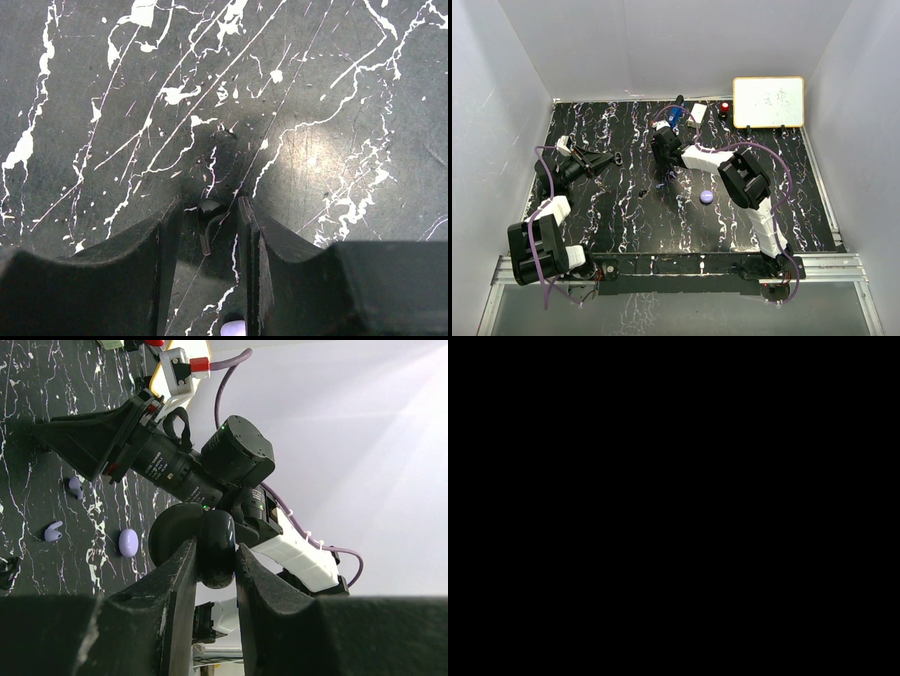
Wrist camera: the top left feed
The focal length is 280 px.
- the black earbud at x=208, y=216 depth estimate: 15.7 cm
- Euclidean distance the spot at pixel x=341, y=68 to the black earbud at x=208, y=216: 10.6 cm
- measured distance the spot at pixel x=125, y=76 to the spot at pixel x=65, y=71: 3.5 cm
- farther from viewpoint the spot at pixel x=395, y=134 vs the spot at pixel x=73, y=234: the spot at pixel x=73, y=234
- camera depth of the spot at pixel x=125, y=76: 15.2 cm
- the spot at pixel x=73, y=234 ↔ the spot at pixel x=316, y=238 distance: 14.3 cm
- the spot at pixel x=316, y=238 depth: 15.2 cm
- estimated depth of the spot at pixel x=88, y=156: 16.0 cm
